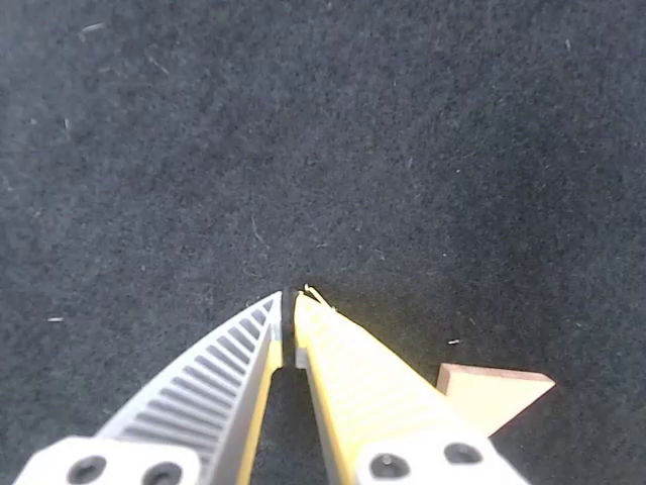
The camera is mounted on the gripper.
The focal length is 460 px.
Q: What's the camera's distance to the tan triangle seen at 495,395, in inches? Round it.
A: 5in
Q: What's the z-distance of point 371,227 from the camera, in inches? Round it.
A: 5in
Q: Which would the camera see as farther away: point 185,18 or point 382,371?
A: point 185,18
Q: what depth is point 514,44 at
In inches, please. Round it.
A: 5in
